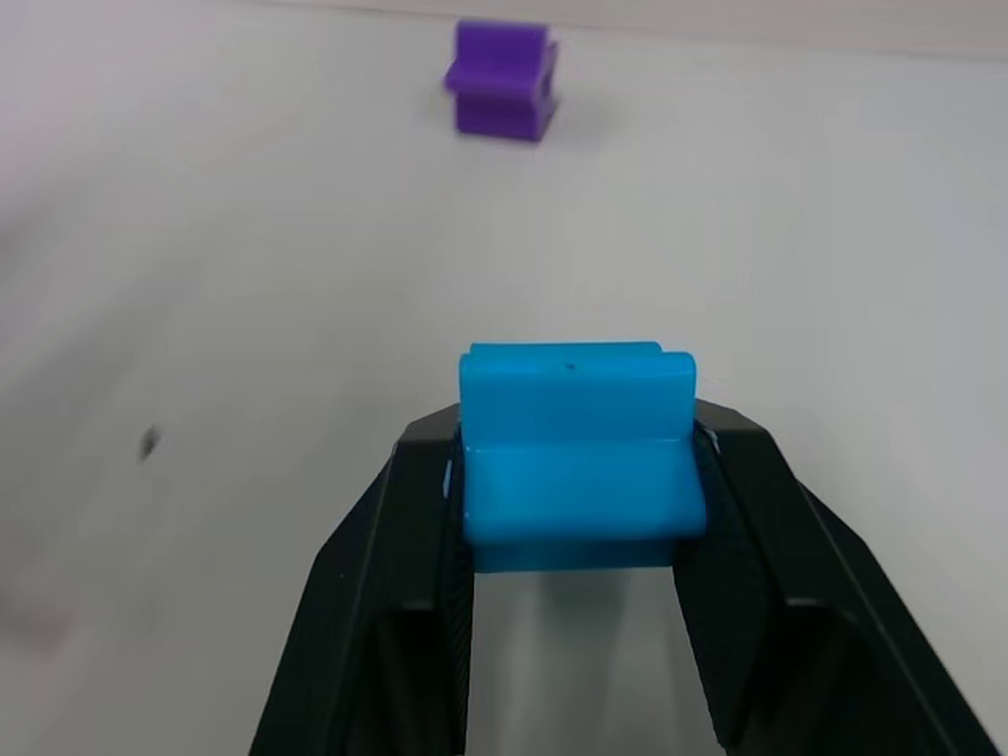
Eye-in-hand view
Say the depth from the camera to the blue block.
7.7cm
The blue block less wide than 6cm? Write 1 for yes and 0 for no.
1
